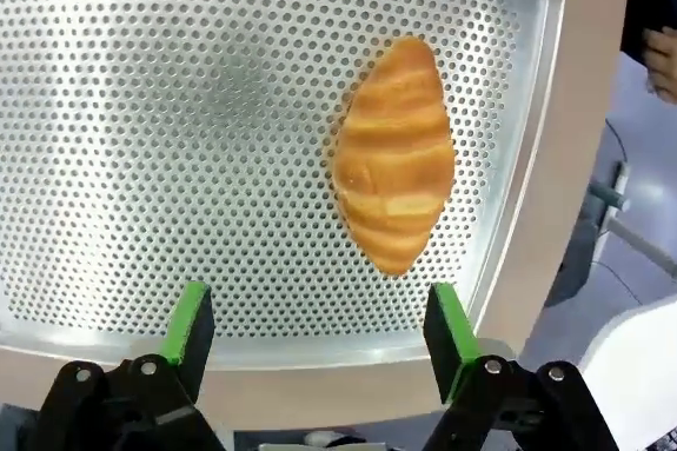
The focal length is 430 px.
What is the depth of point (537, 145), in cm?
27.5
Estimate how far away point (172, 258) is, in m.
0.263
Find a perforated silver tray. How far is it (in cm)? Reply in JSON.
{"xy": [157, 57], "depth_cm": 22.0}
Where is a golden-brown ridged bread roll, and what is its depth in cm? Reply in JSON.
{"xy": [395, 147], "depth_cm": 22.0}
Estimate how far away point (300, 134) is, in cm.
25.2
